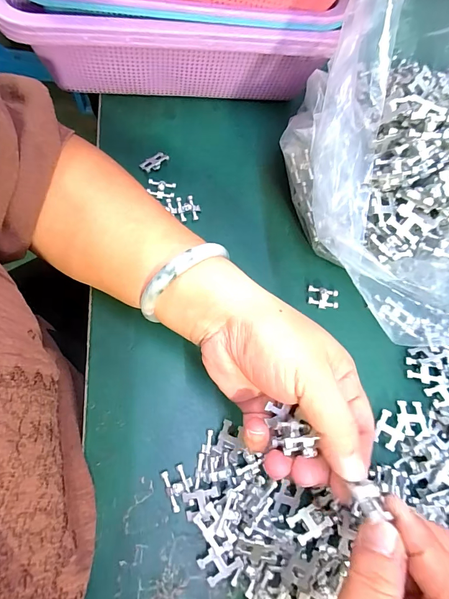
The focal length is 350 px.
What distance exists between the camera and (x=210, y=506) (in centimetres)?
23.1

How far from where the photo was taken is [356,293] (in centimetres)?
30.6

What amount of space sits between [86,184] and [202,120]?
0.553ft

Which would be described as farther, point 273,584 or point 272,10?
point 272,10

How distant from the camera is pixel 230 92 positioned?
339 mm

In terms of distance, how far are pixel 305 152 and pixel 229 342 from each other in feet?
0.59

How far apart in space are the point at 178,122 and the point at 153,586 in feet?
1.19

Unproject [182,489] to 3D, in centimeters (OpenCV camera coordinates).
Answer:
(-2.9, 12.0, 23.6)

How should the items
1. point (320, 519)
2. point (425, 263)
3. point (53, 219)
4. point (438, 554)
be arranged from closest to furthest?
point (438, 554)
point (53, 219)
point (320, 519)
point (425, 263)

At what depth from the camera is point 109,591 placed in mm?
218

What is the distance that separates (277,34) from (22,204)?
9.09 inches

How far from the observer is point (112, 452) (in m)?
0.24

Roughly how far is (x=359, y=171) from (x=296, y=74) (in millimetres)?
143

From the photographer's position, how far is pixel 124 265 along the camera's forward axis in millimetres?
217

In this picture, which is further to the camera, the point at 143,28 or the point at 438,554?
the point at 143,28

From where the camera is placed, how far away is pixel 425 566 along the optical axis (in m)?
0.17

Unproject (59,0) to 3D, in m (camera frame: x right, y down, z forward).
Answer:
(-0.120, -0.216, 0.229)

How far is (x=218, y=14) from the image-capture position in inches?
9.76

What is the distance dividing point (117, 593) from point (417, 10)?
70.1 cm

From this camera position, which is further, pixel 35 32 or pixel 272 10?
pixel 272 10

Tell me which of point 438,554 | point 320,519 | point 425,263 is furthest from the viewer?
point 425,263

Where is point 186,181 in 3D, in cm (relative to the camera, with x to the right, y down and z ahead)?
(-3.6, -10.9, 31.2)

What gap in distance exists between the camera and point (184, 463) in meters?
0.24
